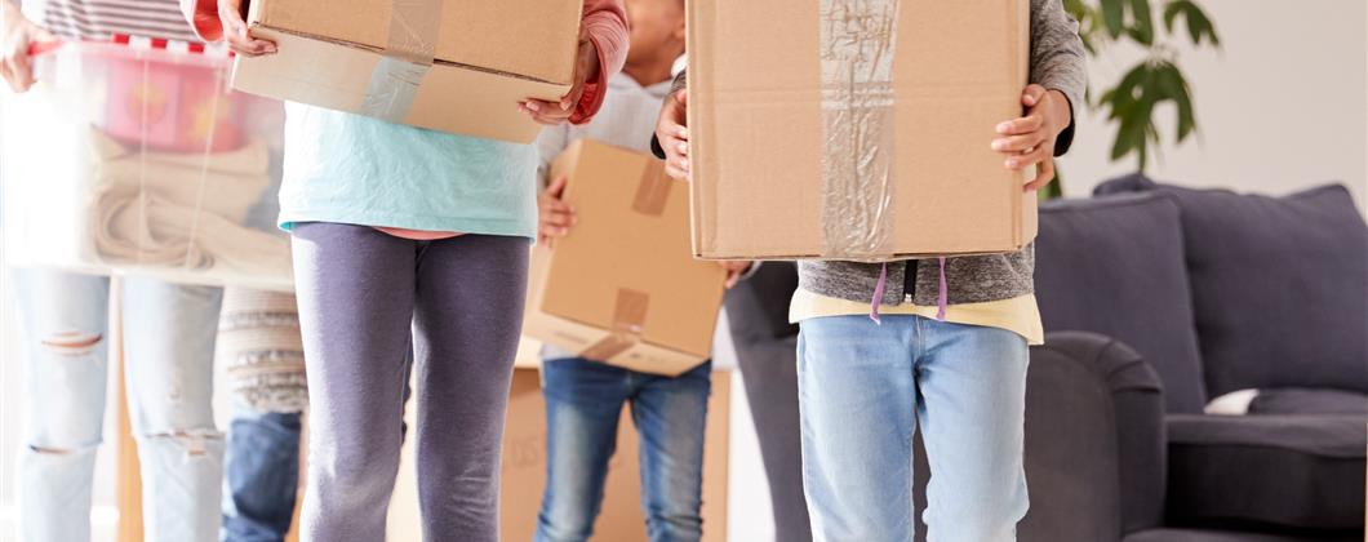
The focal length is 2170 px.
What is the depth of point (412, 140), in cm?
284.4
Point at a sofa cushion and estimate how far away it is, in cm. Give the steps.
Pixel: (1123, 283)
Edge pixels: (1064, 200), (1206, 400)
Span in the image = sqrt((1206 - 1064)^2 + (400 - 200)^2) = 245 px
True span: about 47.0 cm
Distance from the camera = focal length * true span / span in the image = 2170 * 47.0 / 245 = 416.3 cm
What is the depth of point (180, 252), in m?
3.22
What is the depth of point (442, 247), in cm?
285.6
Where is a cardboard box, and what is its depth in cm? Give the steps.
Pixel: (623, 267)
Edge pixels: (594, 141), (648, 371)
Span in the image = sqrt((648 - 594)^2 + (371 - 141)^2) = 236 px
True span: about 38.2 cm
Distance from the camera = focal length * true span / span in the image = 2170 * 38.2 / 236 = 351.2 cm
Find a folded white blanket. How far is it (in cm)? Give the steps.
Pixel: (183, 210)
Edge pixels: (92, 189), (288, 240)
Span in the image = sqrt((288 - 92)^2 + (240 - 189)^2) = 203 px
True span: about 30.0 cm
Distance from the camera = focal length * true span / span in the image = 2170 * 30.0 / 203 = 320.7 cm
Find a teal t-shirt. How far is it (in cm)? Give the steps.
Pixel: (403, 177)
Edge pixels: (285, 160), (533, 196)
Span in the image = sqrt((533 - 285)^2 + (196 - 160)^2) = 251 px
True span: about 32.8 cm
Distance from the camera = focal length * true span / span in the image = 2170 * 32.8 / 251 = 283.6 cm
